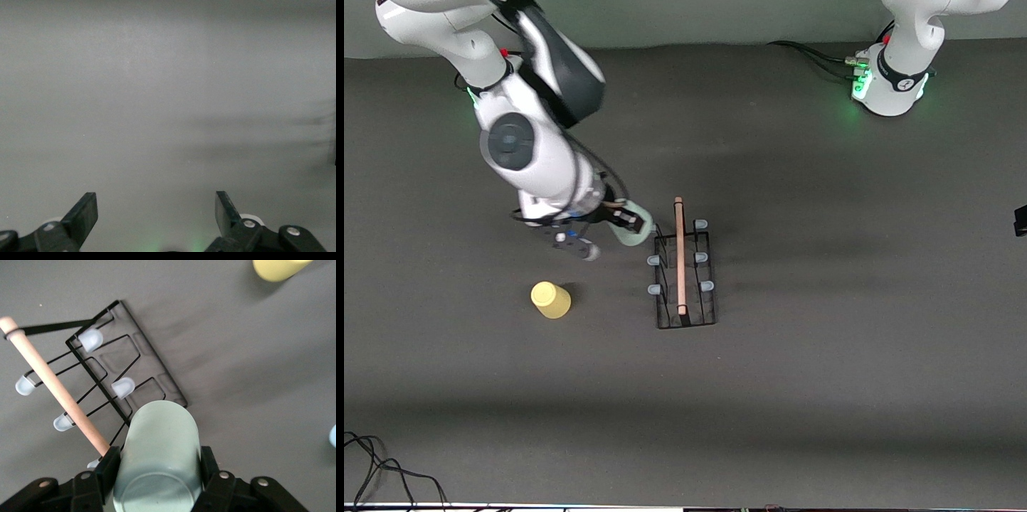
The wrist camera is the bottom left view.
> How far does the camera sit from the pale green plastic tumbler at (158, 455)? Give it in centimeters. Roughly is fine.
13 centimeters
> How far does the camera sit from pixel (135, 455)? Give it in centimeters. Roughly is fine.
13 centimeters
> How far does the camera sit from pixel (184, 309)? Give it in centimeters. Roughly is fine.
34 centimeters
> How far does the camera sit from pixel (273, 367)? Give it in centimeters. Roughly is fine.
35 centimeters
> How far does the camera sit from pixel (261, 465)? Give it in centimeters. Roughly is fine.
43 centimeters
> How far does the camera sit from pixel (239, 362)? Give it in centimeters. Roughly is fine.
36 centimeters
